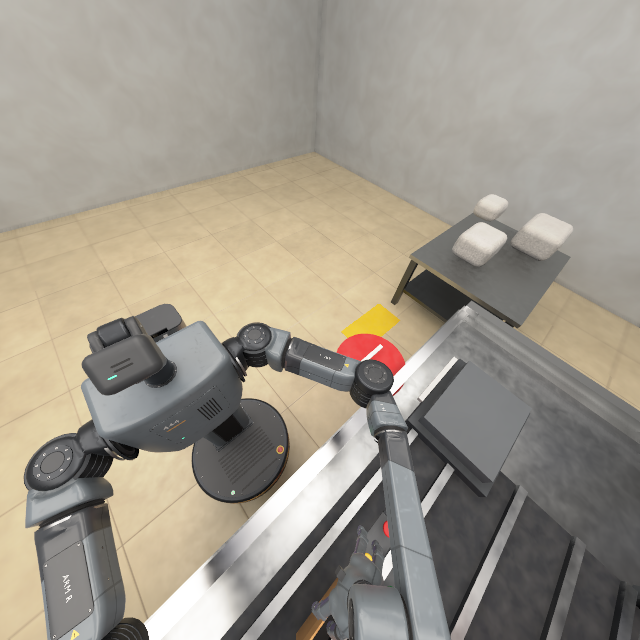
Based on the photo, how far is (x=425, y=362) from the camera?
1248 millimetres

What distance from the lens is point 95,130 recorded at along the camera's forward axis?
9.302 ft

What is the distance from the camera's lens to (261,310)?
2485 millimetres

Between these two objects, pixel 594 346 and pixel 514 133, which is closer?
pixel 594 346

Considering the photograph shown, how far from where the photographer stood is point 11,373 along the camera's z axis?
1.918 metres

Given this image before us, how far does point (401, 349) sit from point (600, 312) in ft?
8.629

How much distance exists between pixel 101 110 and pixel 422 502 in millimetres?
4614

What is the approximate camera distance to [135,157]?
3221 mm

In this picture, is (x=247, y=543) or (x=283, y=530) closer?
(x=247, y=543)

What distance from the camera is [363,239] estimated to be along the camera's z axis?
3.352 meters

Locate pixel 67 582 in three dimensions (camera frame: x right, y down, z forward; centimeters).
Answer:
(-43.1, 44.8, 41.1)

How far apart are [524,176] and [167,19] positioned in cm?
442.4

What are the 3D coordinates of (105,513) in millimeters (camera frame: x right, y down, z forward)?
(-445, 401, 500)

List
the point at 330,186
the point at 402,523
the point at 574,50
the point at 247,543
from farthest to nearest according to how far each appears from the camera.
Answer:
the point at 330,186
the point at 574,50
the point at 247,543
the point at 402,523

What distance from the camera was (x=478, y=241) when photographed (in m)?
1.963

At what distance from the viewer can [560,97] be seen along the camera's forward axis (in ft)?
7.784

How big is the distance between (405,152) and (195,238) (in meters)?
3.340

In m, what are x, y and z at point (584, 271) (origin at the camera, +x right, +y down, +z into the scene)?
(3.159, -0.579, 2.880)

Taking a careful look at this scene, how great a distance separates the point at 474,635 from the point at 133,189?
195.64 inches

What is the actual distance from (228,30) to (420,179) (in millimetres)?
3169

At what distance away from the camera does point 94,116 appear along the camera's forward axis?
2763mm

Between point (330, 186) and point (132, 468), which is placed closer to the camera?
point (132, 468)

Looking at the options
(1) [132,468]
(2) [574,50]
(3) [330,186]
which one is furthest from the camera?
(3) [330,186]
